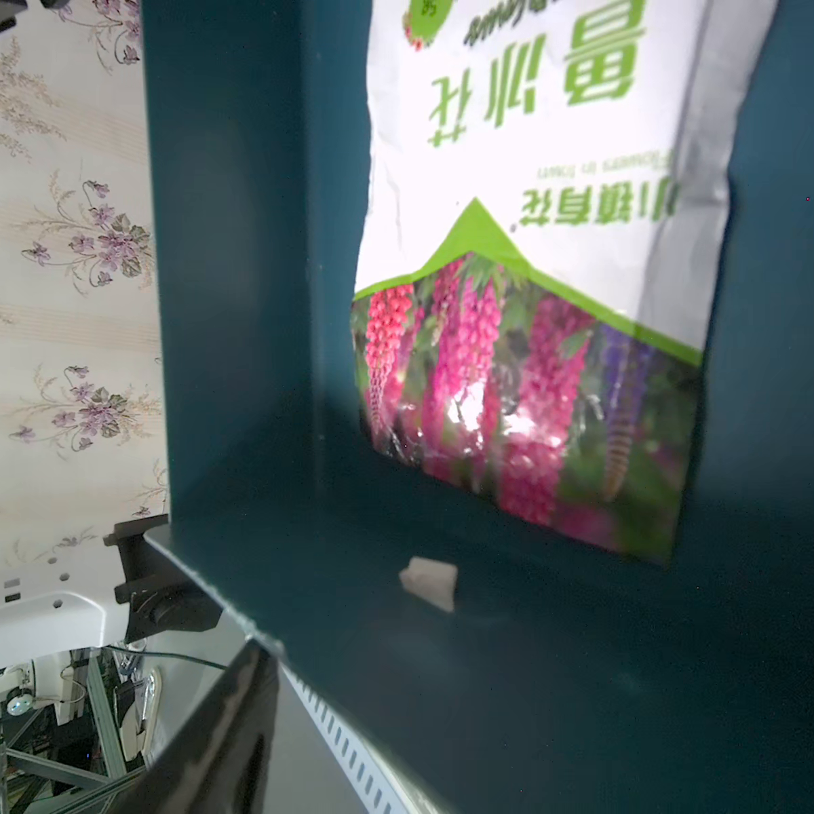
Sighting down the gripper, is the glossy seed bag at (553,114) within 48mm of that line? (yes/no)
No.
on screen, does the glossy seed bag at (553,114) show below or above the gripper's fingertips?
Above.
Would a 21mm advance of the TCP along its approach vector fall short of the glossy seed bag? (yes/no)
Yes.
